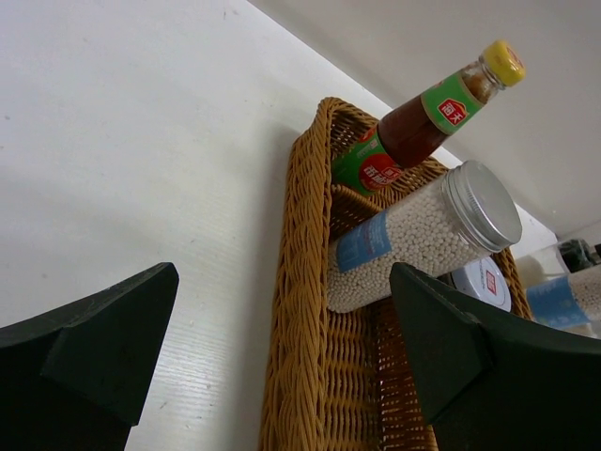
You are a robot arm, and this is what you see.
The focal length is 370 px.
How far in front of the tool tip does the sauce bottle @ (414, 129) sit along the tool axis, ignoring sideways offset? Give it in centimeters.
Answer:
16.9 centimetres
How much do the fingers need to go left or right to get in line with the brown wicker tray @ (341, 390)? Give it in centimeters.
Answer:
Right by 4.1 centimetres
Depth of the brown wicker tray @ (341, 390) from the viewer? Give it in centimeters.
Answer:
27.7 centimetres
